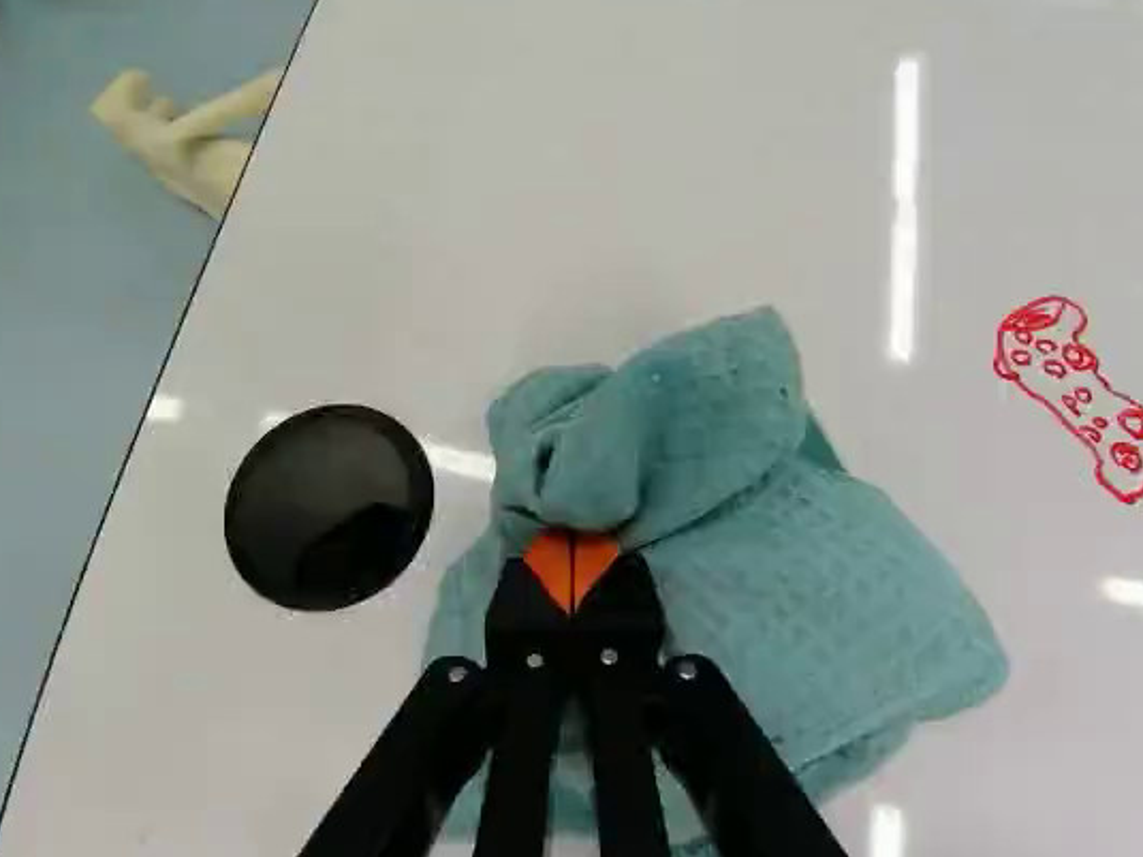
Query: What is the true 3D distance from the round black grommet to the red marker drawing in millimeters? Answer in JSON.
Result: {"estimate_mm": 348}
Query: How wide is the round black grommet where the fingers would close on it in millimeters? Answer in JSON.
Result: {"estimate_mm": 90}
